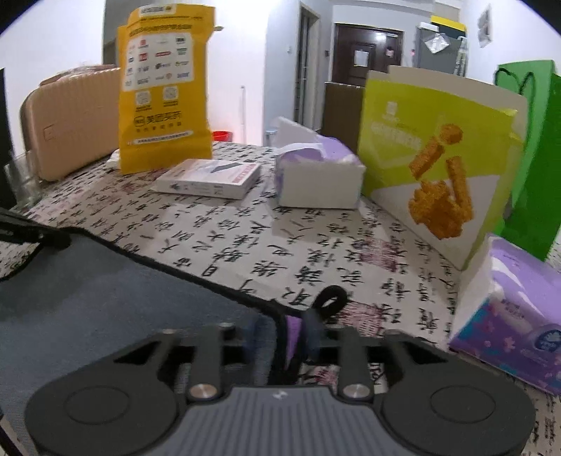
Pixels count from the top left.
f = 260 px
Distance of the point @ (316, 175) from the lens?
About 28.6 cm.

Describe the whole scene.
A speckled granite-look countertop holds several packages, including a yellow bag, a yellow-green box with pictures of brown food pieces, and white and purple packs. A dark grey fabric item with black trim lies in front, with black gripper fingers at the bottom edge. Behind the counter are white walls, a doorway and a dark door.

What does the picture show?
A black gripper is near a dark grey fabric item with black trim on a speckled countertop with various packages.

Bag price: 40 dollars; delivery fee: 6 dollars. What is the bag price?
40 dollars

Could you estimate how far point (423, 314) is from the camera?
About 18.5 cm.

